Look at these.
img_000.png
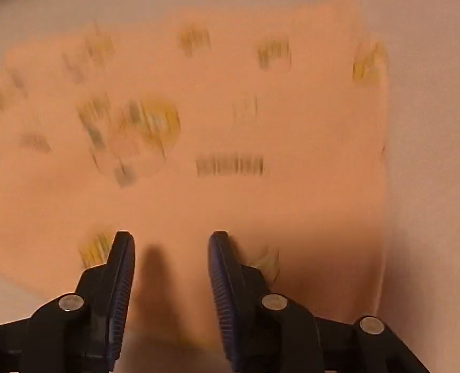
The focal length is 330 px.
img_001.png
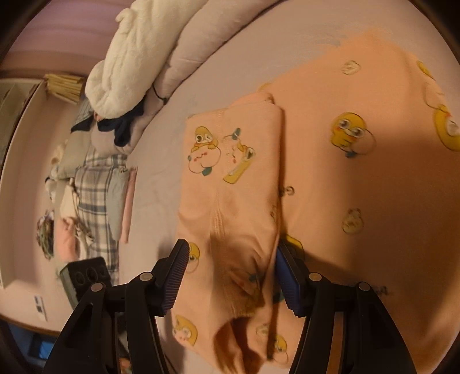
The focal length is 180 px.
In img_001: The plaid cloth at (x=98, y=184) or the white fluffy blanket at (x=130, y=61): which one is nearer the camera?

It looks like the white fluffy blanket is nearer.

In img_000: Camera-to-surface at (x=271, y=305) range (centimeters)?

It's roughly 8.1 centimetres from the lens.

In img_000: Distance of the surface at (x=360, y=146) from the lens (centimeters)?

13.3 centimetres.

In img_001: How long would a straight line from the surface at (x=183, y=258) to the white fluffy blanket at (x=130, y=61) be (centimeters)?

~32.8 centimetres

